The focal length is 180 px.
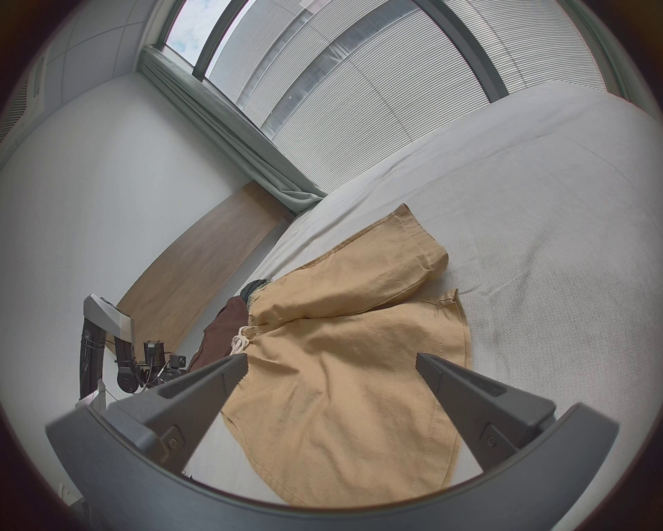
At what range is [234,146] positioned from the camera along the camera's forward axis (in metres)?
1.04

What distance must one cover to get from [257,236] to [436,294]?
1219 mm

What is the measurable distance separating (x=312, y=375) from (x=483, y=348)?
0.634ft

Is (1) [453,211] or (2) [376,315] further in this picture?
(1) [453,211]

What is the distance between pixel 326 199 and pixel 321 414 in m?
1.12

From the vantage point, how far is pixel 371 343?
0.17 m

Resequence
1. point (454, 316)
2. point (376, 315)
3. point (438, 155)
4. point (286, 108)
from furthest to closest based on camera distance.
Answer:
point (286, 108)
point (438, 155)
point (376, 315)
point (454, 316)

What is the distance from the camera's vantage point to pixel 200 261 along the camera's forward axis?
90.3 cm

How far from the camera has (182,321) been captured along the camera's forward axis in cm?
74.8

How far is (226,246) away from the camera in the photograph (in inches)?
40.63

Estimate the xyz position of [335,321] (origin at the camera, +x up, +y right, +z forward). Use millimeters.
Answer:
(-72, 7, 228)

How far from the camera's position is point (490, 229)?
0.17m

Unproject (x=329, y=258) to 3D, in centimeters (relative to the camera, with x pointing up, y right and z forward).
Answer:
(2.0, -0.2, 41.4)

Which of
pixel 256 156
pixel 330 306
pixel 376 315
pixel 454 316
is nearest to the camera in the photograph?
pixel 454 316

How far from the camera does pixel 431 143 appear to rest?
0.56 metres

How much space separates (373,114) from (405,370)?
117.5 centimetres

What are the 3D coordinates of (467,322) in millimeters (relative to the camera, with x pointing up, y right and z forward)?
(-49, 121, 131)

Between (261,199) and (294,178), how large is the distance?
0.31m

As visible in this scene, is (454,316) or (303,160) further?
(303,160)

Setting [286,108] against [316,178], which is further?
[316,178]

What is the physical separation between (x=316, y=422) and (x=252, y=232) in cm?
122.3

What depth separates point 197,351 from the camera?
491 millimetres

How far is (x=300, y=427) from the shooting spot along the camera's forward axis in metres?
0.16
